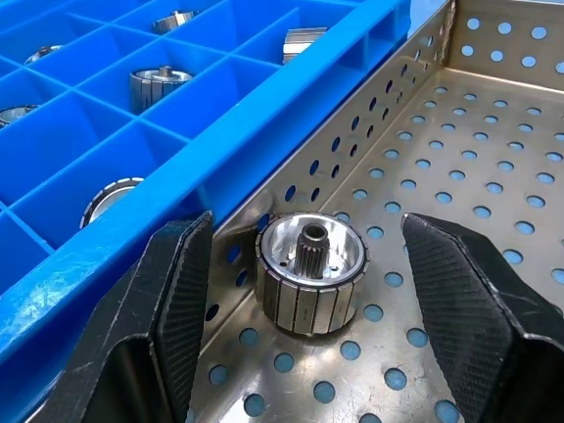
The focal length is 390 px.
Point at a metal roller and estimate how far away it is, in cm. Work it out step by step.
Pixel: (311, 257)
Opposite edges: (312, 213), (312, 333)
Span in the image = 333 - 213 = 120 px
Real span ~ 3.8 cm
Distance from the camera = focal length * real span / span in the image = 390 * 3.8 / 120 = 12.3 cm
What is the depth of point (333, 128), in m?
0.141
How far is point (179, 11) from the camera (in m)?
0.239
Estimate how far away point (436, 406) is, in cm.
10.6
